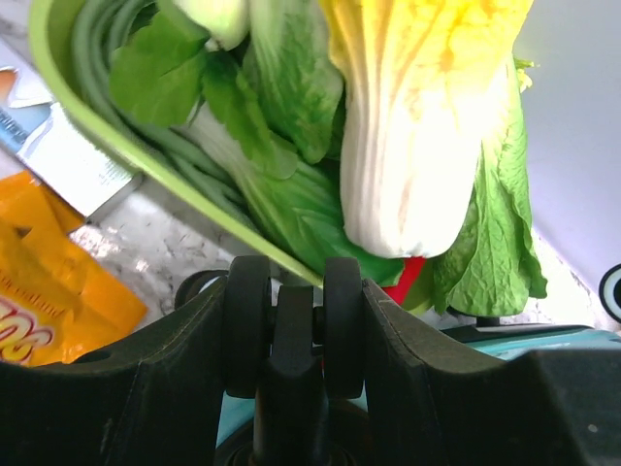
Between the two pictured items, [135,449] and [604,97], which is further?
[604,97]

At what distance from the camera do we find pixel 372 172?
20.7cm

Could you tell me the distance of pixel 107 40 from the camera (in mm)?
252

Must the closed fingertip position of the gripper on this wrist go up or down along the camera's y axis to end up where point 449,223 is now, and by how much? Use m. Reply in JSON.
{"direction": "up", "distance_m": 0.027}

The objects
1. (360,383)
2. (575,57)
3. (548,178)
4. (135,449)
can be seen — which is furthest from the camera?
(548,178)

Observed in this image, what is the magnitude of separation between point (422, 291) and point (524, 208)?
4.16 inches

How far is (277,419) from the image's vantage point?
11.0cm

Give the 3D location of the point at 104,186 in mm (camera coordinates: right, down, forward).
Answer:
(-143, -35, 258)

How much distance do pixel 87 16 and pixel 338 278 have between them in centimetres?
24.6

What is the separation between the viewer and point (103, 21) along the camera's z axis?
24.9 cm

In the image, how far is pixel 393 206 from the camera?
0.690ft

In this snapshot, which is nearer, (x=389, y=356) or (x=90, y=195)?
(x=389, y=356)

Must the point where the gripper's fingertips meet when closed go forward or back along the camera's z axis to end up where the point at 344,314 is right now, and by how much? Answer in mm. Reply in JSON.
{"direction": "back", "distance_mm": 33}

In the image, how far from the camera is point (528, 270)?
0.295m

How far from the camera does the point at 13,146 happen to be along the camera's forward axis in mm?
236

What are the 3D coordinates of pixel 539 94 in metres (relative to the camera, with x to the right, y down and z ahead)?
(0.214, -0.135, 0.355)

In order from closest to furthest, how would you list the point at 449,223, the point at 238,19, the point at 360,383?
the point at 360,383 < the point at 449,223 < the point at 238,19

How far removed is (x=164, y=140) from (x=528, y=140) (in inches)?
14.47

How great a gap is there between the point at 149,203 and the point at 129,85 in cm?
11.7

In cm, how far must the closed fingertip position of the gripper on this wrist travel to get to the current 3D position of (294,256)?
12.9

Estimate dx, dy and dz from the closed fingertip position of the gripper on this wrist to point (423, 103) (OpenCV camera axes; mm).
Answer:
(62, -86, 41)

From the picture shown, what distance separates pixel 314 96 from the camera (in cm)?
23.8

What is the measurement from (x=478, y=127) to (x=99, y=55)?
243mm

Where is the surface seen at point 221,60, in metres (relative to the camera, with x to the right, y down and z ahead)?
(-0.060, -0.117, 0.249)

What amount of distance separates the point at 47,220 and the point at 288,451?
8.56 inches

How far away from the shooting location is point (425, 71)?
0.184m

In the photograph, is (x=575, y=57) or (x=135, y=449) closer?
(x=135, y=449)
